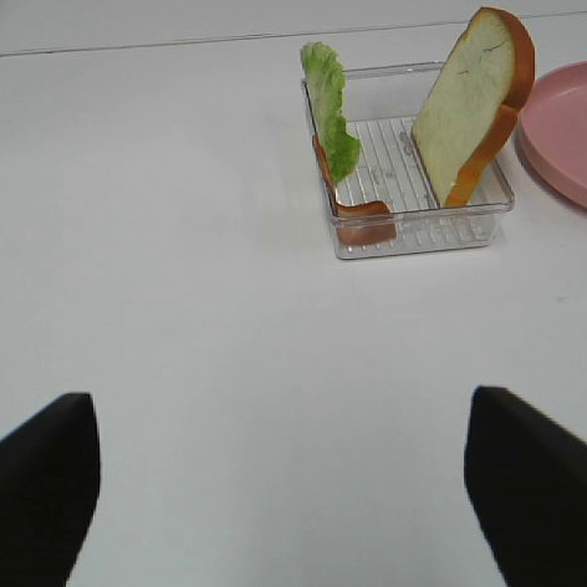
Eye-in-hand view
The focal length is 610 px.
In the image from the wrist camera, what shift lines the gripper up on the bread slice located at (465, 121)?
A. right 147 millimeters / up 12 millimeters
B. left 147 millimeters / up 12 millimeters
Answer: A. right 147 millimeters / up 12 millimeters
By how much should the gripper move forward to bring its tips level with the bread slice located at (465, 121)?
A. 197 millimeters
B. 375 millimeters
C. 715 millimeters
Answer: B. 375 millimeters
